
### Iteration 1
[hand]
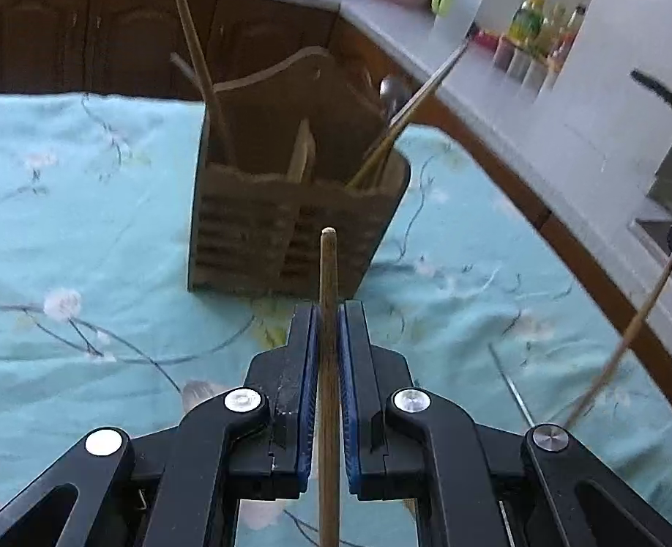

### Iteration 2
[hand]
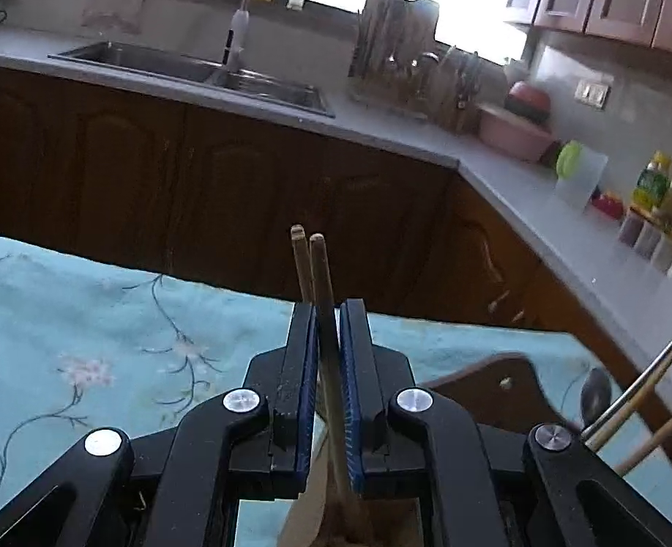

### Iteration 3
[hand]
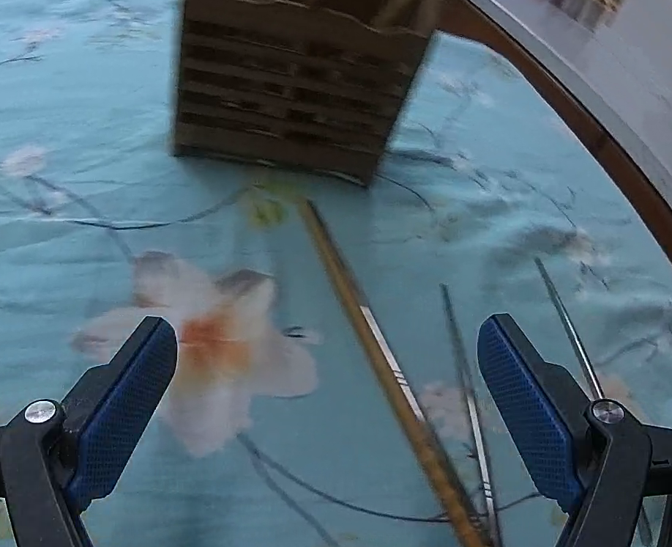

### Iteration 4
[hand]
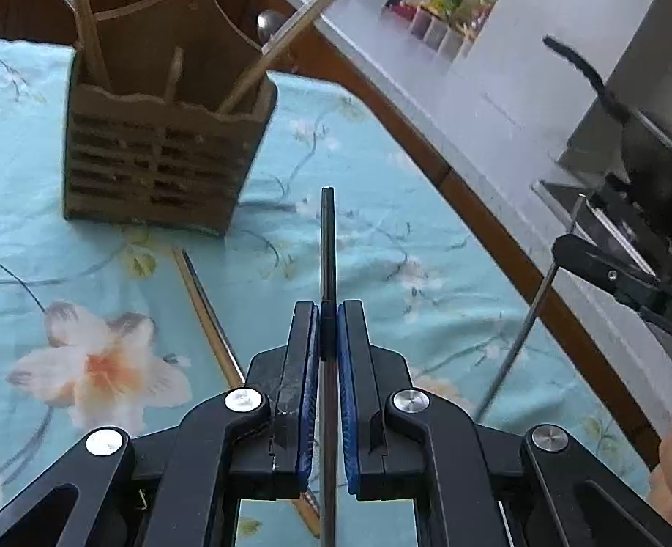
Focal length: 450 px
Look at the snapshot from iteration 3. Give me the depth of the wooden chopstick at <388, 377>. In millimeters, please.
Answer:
220 mm
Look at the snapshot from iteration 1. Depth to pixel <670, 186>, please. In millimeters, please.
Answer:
706 mm
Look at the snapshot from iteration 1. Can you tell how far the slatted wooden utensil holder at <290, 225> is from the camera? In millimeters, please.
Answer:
317 mm
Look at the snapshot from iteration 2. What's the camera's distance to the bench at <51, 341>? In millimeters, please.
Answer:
326 mm
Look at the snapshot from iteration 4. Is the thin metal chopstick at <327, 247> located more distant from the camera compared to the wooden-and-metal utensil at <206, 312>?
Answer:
no
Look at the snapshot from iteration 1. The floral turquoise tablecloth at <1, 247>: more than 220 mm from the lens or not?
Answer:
yes
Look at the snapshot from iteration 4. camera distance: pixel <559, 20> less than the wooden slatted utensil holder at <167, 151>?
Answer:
no
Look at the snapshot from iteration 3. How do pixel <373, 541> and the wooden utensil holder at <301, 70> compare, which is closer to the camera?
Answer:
pixel <373, 541>
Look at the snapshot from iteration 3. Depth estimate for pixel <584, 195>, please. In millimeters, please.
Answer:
398 mm
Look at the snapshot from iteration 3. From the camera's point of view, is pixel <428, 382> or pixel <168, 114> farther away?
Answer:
pixel <168, 114>
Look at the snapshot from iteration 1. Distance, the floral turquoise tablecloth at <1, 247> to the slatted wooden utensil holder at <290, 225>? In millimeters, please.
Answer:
246 mm
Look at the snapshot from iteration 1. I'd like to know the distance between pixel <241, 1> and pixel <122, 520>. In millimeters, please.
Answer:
1274 mm
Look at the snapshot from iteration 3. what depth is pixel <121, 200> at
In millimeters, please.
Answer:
239 mm
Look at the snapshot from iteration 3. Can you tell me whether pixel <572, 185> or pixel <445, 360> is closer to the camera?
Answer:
pixel <445, 360>
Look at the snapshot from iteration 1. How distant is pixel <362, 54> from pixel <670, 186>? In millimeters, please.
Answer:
795 mm
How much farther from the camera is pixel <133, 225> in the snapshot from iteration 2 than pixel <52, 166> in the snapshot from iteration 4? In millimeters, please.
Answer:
802 mm
